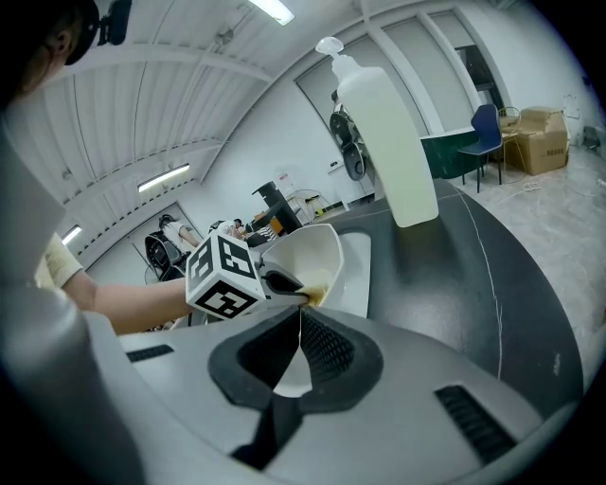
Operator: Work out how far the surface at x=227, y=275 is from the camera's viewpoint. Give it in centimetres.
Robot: about 12.7 centimetres
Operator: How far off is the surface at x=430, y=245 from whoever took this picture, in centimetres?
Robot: about 14.4 centimetres
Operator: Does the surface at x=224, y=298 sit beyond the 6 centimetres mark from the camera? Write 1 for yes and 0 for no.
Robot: 1
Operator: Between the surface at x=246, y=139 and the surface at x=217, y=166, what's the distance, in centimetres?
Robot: about 142.1 centimetres
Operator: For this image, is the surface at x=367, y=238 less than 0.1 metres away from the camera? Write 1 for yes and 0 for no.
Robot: 0
